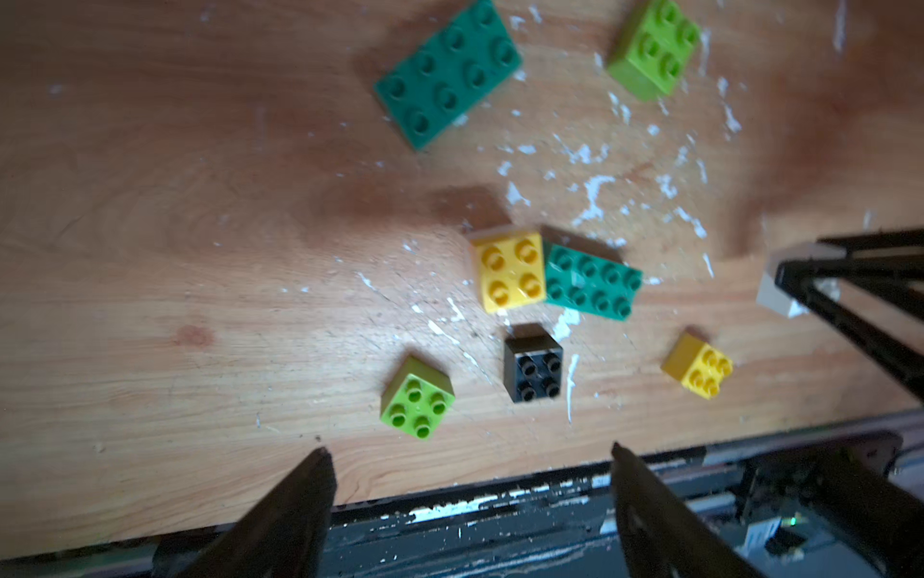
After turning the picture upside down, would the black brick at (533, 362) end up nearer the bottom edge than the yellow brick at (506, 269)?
no
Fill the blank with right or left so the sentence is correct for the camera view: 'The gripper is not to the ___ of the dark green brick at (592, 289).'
right
